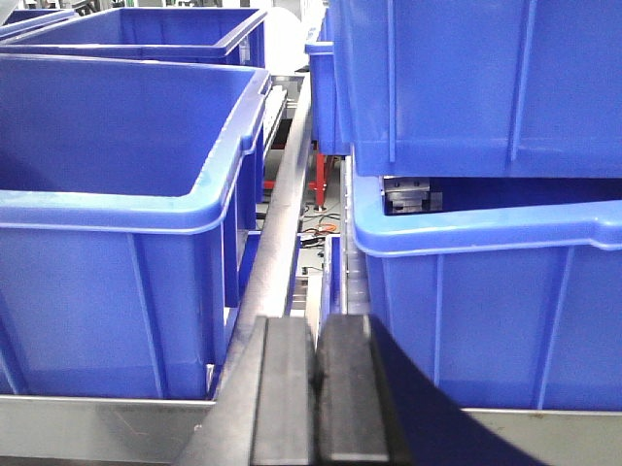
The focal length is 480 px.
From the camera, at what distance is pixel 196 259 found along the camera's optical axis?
275 mm

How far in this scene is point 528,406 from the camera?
0.34 metres

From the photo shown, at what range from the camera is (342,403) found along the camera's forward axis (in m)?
0.08

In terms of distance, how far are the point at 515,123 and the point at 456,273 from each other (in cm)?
11.7

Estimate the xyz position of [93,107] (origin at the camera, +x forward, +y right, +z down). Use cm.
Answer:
(55.1, -24.7, -12.5)

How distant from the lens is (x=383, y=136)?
334 mm

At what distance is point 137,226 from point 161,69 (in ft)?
1.05

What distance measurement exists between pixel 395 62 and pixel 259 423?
0.28 m

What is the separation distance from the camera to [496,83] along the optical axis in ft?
1.00

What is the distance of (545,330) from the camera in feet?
0.98

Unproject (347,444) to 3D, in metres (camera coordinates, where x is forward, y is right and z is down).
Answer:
(0.073, 0.006, 0.034)

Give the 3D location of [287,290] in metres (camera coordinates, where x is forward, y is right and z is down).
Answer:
(0.426, -0.021, 0.066)

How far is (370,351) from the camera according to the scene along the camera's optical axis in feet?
0.31

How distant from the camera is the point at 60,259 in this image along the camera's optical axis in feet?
0.90

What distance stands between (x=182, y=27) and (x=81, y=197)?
0.81 m

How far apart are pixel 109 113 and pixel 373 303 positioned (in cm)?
39.7

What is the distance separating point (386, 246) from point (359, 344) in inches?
6.80

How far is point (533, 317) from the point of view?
29.3 centimetres
